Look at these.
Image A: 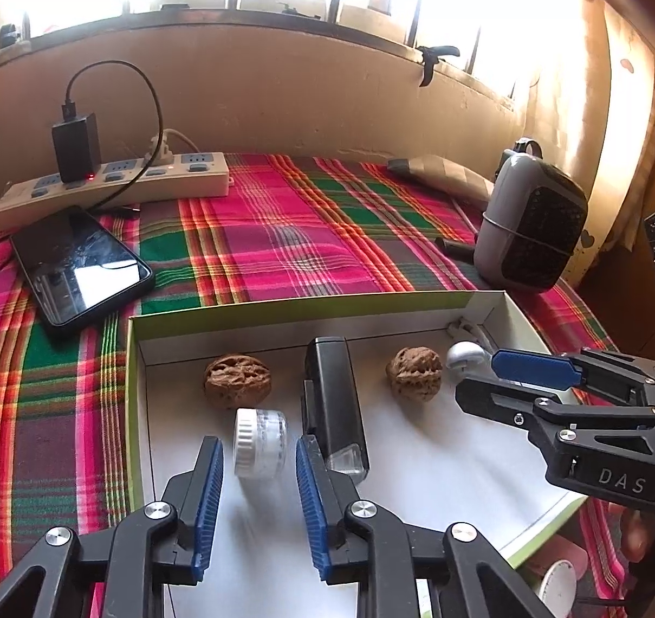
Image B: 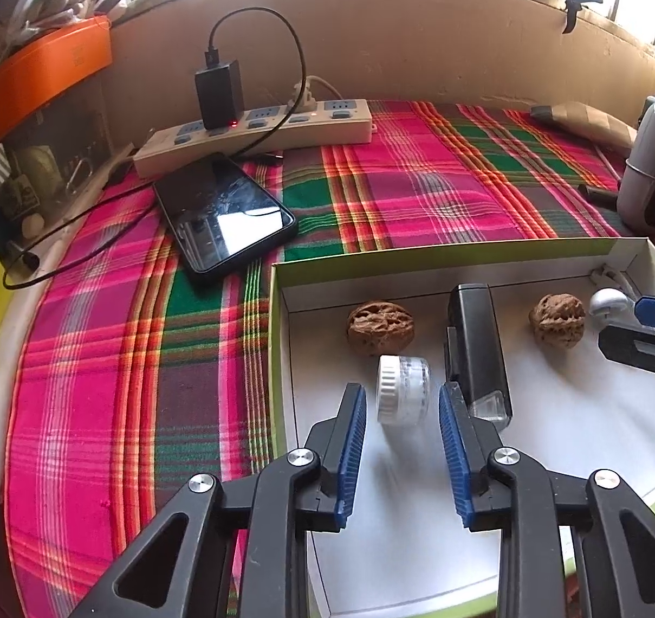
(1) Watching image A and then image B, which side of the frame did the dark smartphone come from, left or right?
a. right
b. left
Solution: b
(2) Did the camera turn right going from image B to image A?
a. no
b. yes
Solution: b
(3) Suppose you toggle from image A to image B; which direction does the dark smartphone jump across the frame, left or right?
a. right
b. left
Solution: a
